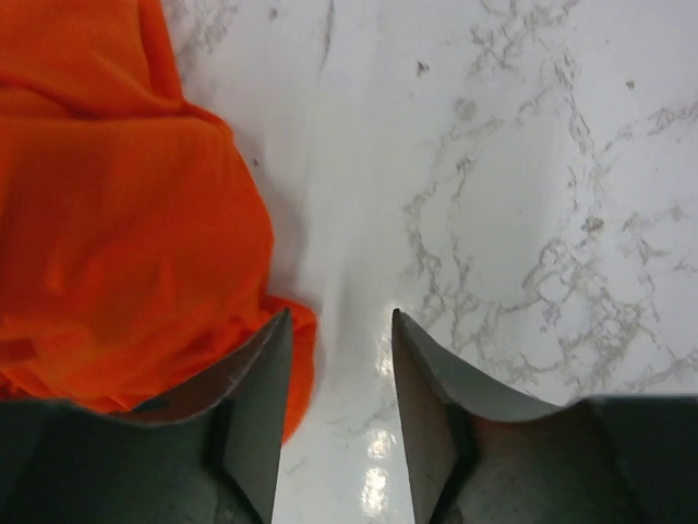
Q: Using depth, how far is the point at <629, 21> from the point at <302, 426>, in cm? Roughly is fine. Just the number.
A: 29
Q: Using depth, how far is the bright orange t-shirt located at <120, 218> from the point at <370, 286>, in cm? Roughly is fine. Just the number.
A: 13
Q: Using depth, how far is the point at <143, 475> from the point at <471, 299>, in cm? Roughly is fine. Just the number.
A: 21
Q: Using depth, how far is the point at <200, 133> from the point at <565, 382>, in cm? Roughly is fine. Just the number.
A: 22
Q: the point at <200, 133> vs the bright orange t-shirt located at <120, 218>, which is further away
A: point at <200, 133>
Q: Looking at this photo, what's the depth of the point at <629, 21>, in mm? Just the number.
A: 237
